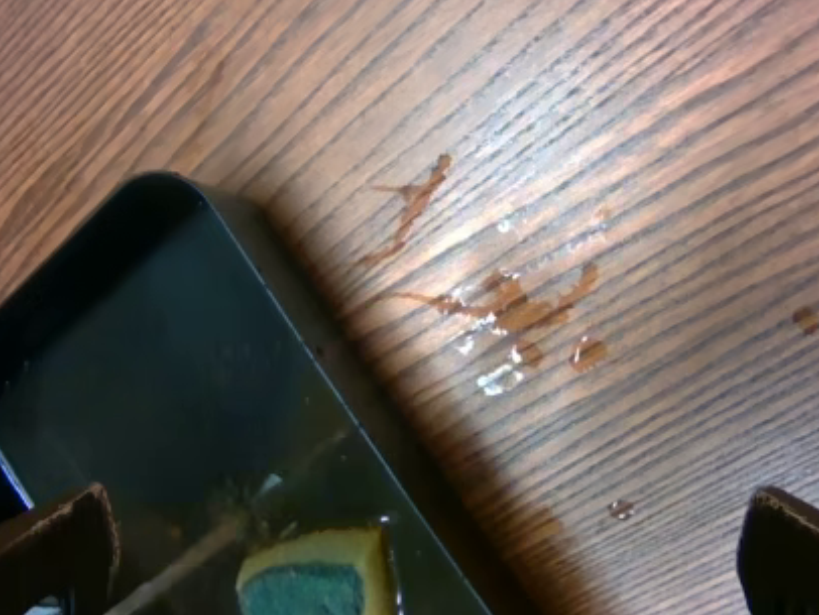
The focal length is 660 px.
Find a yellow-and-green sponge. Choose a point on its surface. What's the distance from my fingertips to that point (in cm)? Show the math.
Where the fingertips would meet: pixel (422, 521), depth ≈ 9.5 cm
Yellow-and-green sponge: pixel (319, 579), depth ≈ 22.4 cm
Ahead = object depth - fingertip depth = 22.4 - 9.5 = 12.9 cm
Right of the fingertips ≈ -3.6 cm
Down from the fingertips ≈ 6.8 cm
Total distance = √(ahead² + right² + down²) = √(12.9² + (-3.6)² + 6.8²) = 15.0 cm
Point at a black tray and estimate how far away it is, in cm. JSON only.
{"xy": [128, 384], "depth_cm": 26.6}
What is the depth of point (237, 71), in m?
0.242
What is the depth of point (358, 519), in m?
0.244
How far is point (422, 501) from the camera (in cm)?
21.5
